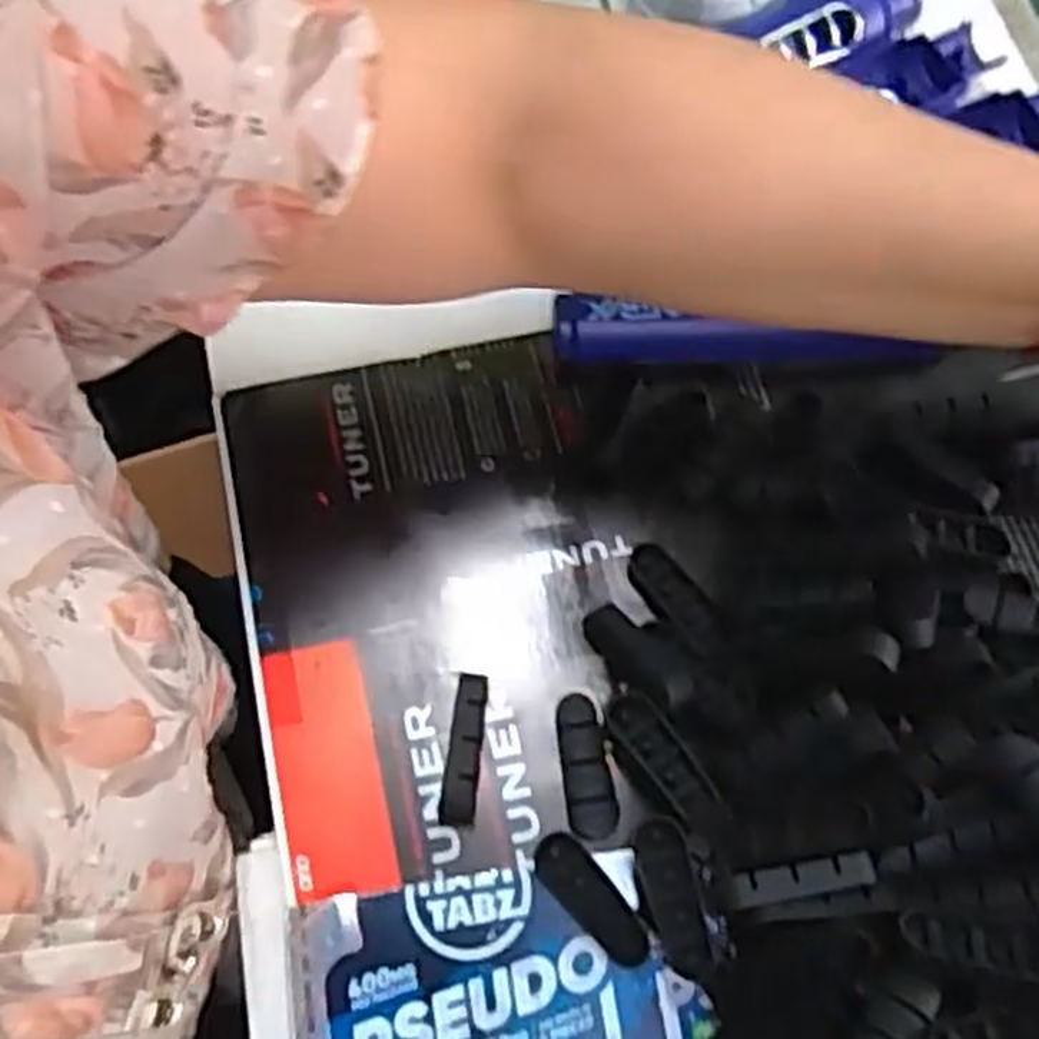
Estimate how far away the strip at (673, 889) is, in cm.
32.9
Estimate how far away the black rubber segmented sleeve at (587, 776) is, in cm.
35.9
